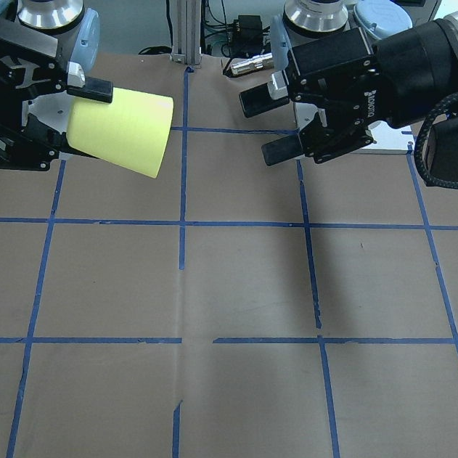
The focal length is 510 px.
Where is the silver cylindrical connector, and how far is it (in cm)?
(241, 67), 116.6 cm
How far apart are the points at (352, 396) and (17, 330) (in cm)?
56.3
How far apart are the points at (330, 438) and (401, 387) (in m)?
0.15
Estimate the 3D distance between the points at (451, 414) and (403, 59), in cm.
61.9
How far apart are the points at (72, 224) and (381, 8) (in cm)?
70.6
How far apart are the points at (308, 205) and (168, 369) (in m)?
0.43
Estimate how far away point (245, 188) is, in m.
1.03
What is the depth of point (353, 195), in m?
1.03
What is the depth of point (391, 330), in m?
0.88
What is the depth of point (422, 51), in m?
0.39
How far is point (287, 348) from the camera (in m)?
0.85
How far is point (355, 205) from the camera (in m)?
1.01
